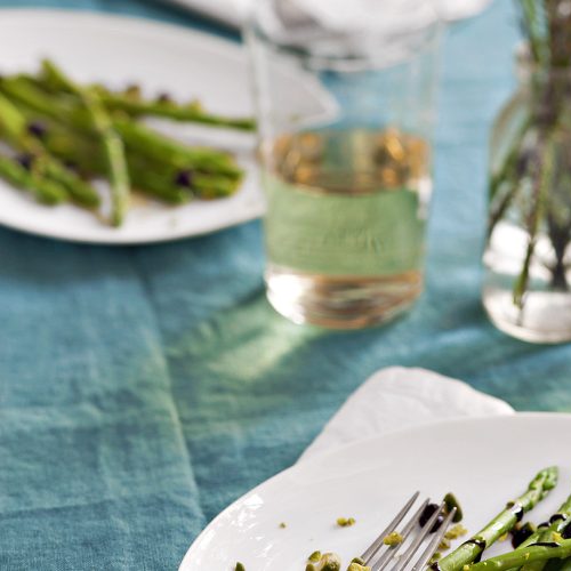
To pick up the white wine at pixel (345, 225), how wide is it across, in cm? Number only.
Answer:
6.2
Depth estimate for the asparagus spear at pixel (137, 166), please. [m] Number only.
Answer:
0.850
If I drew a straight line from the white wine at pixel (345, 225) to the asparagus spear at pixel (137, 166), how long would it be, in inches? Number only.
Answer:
5.0
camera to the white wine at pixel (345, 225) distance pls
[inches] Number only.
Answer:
30.3
